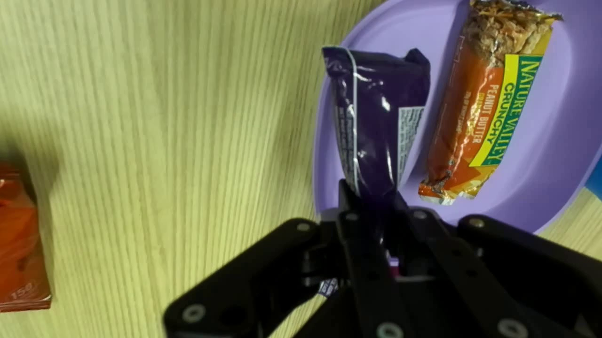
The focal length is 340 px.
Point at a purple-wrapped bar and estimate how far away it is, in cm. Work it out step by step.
Pixel: (381, 112)
Edges: (376, 52), (376, 198)
Span in the image = 198 - 52 = 146 px
Physical span ~ 5.4 cm
Depth = focal length * physical span / span in the image = 340 * 5.4 / 146 = 12.6 cm
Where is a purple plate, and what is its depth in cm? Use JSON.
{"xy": [559, 155], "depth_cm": 24.6}
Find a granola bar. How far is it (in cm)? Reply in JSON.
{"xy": [485, 108], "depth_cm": 20.0}
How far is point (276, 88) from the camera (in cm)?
20.6
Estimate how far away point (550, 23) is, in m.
0.187
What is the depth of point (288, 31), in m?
0.190
